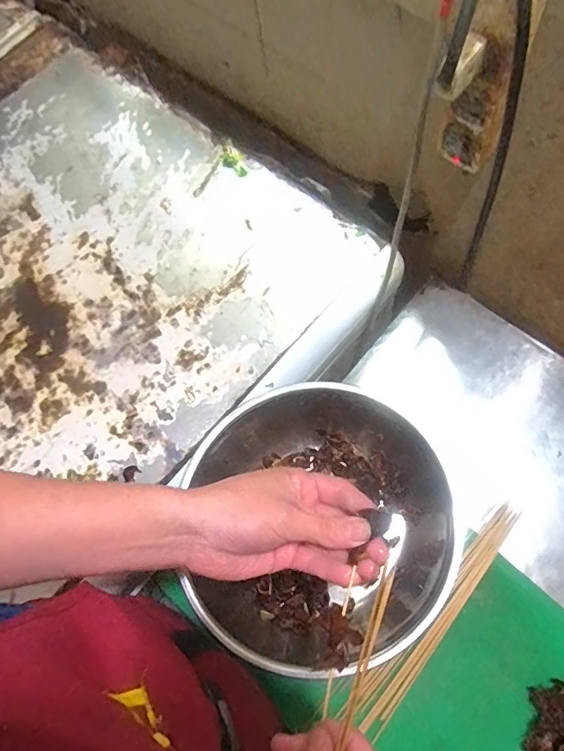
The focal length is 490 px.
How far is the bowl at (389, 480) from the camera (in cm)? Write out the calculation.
Edge pixels: (317, 383), (317, 680)
True size ~ 35.3 cm
Size in pixels = 680 - 383 = 297 px
Depth = focal length * true size / size in pixels = 490 * 35.3 / 297 = 58.2 cm
